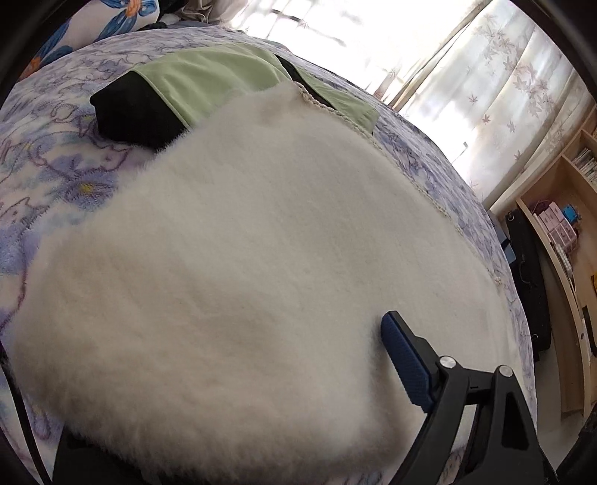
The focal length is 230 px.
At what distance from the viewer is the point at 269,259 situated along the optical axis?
0.097m

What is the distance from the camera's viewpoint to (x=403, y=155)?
44.2 cm

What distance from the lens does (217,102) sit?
0.540 ft

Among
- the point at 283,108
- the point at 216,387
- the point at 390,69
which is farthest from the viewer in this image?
the point at 390,69

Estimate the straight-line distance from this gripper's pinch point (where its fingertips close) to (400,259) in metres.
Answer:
0.080

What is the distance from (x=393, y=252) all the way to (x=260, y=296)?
10.1 cm

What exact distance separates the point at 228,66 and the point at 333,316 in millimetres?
265

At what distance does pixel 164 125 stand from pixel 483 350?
33.0 cm

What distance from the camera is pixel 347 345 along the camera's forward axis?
9.4 centimetres

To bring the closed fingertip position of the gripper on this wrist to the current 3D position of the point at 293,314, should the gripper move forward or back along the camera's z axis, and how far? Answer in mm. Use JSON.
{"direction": "back", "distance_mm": 42}

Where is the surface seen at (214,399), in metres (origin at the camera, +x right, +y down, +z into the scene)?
(-0.026, 0.047, 0.059)

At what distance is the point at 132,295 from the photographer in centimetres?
6.3

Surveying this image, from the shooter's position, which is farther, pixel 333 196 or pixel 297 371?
pixel 333 196

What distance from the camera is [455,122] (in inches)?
33.69

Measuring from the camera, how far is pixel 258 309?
8.2 cm

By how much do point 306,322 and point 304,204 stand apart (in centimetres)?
6.5

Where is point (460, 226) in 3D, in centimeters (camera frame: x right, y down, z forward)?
(36.7, -6.0, 42.0)

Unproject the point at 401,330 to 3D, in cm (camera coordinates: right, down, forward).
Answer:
(4.7, 3.5, 9.2)

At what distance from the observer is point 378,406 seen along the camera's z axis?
83mm

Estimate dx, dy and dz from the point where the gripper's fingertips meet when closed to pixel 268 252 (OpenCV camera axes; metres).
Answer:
(-0.012, -0.035, -0.032)

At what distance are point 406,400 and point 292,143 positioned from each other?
17.4 cm

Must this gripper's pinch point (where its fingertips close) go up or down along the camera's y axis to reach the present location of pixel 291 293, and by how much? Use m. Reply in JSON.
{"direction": "up", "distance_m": 0.018}

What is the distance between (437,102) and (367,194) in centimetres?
118.8

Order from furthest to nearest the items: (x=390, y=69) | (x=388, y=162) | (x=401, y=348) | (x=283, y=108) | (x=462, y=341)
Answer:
(x=390, y=69) → (x=388, y=162) → (x=283, y=108) → (x=462, y=341) → (x=401, y=348)

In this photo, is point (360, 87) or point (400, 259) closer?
point (400, 259)

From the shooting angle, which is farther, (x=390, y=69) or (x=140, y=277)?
(x=390, y=69)

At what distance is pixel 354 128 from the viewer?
0.679ft
